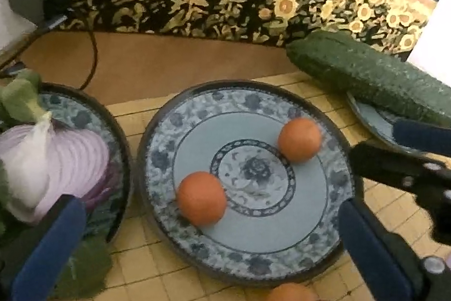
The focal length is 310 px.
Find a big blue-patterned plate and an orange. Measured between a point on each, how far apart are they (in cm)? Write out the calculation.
Big blue-patterned plate: at (276, 232), depth ~ 20.2 cm
Orange: at (201, 198), depth ~ 18.0 cm
Offset across the image ~ 6.3 cm
Depth offset = 20.2 - 18.0 = 2.2 cm
Straight-line distance = sqrt(offset across the image**2 + depth offset**2) = sqrt(6.3**2 + 2.2**2) = 6.7 cm
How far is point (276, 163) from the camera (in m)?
0.24
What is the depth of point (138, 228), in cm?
19.5
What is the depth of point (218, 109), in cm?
26.6
